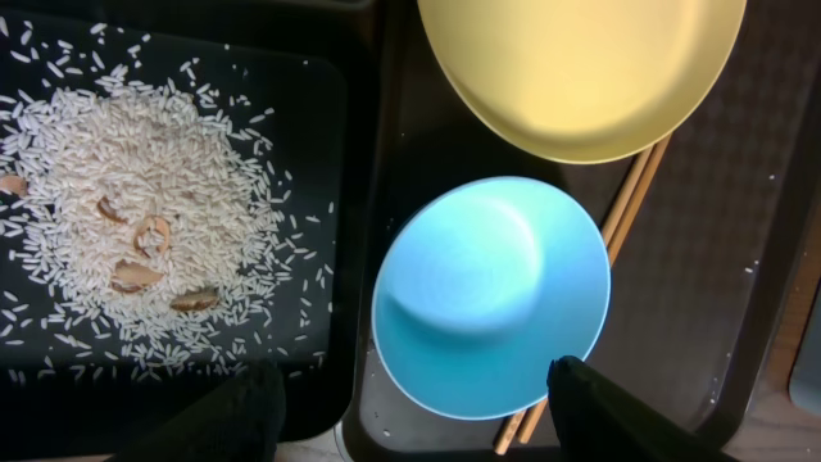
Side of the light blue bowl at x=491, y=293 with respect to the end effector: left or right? Right, I think.
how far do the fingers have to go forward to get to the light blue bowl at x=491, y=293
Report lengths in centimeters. Roughly 13.3 centimeters.
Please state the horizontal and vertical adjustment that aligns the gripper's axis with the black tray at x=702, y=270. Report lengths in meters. The in-plane displacement from the gripper axis to the black tray at x=702, y=270 amounts to 0.195 meters to the right and 0.074 meters down.
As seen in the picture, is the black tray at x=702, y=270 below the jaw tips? No.
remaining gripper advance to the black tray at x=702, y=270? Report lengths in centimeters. The black tray at x=702, y=270 is 16.9 centimeters ahead.
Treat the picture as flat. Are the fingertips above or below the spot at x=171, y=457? In the picture, the fingertips are above the spot at x=171, y=457.
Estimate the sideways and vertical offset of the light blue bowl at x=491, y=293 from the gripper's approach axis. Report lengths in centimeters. It's 4.6 centimeters to the right and 6.7 centimeters down in the gripper's frame.
